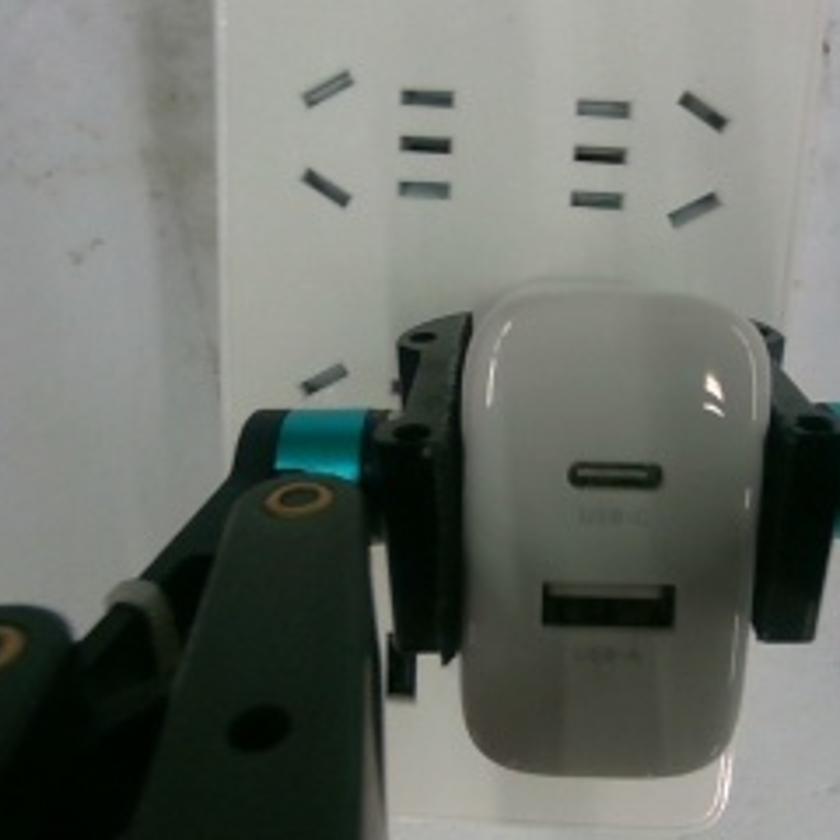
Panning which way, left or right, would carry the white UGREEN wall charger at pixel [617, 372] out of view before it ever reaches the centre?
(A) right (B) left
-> B
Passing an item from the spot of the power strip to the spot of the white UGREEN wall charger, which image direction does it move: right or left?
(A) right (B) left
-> A
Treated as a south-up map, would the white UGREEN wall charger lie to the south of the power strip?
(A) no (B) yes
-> A
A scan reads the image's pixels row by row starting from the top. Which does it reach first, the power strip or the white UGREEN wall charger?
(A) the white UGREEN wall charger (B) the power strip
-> B
